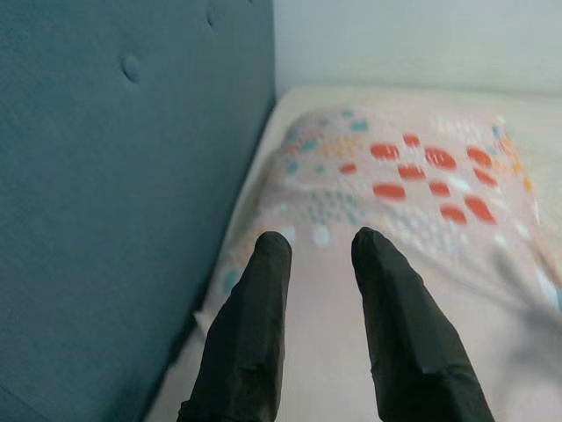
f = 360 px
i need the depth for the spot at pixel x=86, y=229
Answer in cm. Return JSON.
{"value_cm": 24.2}
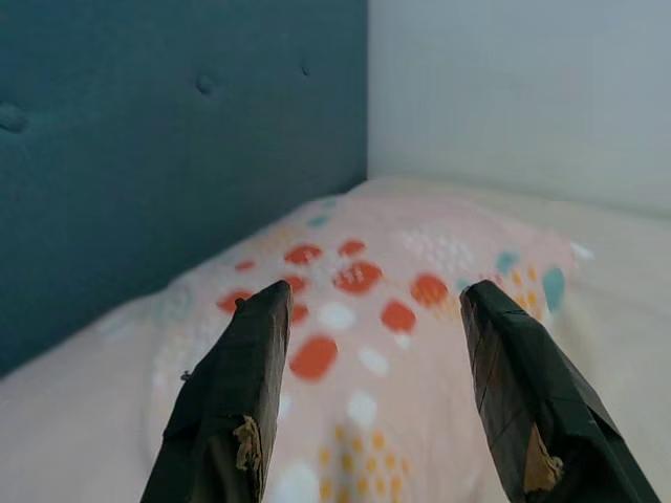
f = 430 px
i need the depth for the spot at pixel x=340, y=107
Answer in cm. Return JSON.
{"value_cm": 81.9}
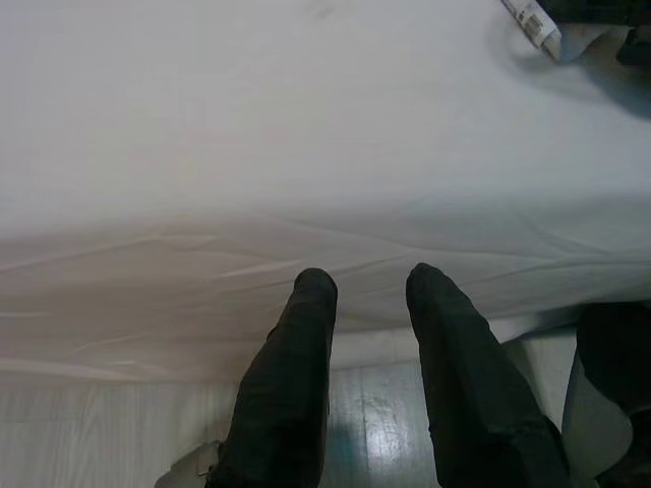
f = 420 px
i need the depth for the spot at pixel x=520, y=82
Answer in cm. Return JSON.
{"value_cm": 18.6}
